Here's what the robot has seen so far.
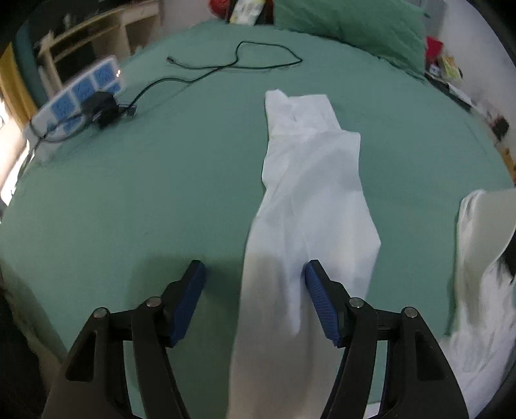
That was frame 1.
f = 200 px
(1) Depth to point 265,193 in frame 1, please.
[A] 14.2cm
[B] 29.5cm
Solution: A
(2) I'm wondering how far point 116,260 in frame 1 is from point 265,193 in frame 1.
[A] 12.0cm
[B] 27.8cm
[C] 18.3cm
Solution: A
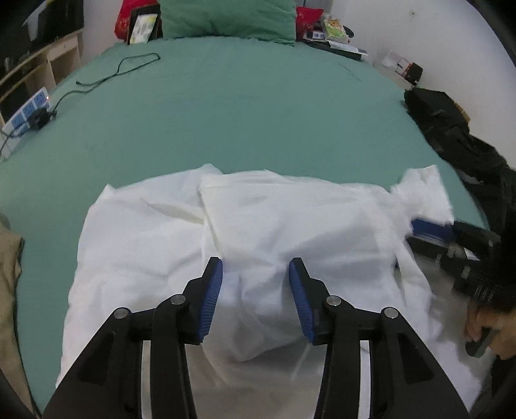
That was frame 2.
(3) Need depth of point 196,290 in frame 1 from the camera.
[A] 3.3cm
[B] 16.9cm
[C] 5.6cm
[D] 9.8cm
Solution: D
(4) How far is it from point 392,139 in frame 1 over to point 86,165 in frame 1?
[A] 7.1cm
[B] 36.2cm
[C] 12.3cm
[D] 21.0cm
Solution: B
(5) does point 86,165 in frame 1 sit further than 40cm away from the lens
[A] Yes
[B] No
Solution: B
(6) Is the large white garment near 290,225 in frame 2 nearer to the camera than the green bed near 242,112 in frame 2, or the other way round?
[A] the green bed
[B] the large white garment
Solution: B
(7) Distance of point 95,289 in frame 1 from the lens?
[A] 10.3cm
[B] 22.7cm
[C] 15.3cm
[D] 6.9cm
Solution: A
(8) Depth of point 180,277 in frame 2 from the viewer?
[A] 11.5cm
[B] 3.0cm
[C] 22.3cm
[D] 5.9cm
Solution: A
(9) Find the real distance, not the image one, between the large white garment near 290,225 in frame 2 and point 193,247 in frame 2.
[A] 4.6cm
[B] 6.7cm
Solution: B
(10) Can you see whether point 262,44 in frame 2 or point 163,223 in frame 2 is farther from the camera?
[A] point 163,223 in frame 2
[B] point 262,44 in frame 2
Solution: B
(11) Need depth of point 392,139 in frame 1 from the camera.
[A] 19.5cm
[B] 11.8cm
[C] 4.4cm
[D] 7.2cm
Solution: A
